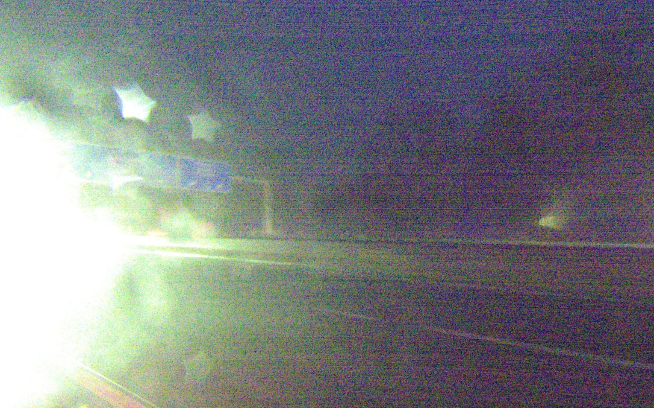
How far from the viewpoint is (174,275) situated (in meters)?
11.9

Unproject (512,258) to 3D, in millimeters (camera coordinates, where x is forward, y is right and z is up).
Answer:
(9739, 4262, -1230)

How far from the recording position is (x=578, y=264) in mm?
8860

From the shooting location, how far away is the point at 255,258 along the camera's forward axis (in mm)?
15596

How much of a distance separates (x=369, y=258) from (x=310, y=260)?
7.52 ft

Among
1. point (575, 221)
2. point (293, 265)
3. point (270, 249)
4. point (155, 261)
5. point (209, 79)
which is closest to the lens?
point (209, 79)

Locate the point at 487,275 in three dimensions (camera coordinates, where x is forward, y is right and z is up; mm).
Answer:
(9899, 3740, -1621)

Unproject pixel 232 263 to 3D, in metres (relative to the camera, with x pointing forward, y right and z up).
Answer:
(15.13, -3.36, -2.09)

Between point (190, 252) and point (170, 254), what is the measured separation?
1721 millimetres

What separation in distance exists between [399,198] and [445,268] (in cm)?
4835

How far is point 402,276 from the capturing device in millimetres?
11202

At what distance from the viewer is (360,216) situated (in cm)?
5768

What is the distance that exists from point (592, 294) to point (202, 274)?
948 centimetres

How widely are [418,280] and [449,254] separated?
3.70 ft

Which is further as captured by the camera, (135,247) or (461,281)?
(135,247)

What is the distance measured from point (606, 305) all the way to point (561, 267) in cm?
218

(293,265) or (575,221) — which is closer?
(293,265)

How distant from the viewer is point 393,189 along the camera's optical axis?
192ft

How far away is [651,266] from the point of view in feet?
26.5

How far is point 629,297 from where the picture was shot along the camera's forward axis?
770cm

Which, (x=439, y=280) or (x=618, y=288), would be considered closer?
(x=618, y=288)

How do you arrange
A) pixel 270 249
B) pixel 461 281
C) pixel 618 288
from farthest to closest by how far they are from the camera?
pixel 270 249, pixel 461 281, pixel 618 288

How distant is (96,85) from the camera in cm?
138
